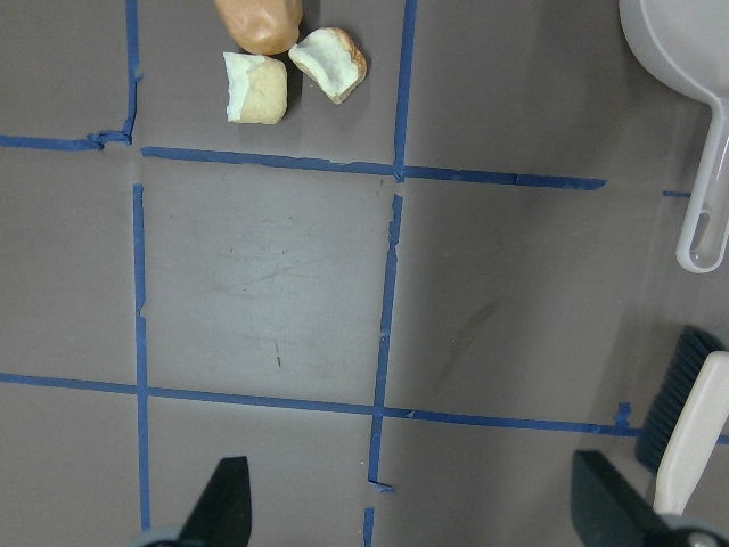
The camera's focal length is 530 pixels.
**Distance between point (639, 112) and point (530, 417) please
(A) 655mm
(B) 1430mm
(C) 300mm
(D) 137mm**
(C) 300mm

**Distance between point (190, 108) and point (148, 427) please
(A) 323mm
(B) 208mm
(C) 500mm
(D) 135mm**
(A) 323mm

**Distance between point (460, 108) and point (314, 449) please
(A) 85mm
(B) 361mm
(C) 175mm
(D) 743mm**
(B) 361mm

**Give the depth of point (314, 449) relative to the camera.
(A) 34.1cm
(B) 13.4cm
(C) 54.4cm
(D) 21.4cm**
(C) 54.4cm

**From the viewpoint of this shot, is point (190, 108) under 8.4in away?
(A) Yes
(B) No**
(B) No

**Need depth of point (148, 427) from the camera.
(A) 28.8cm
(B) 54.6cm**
(B) 54.6cm

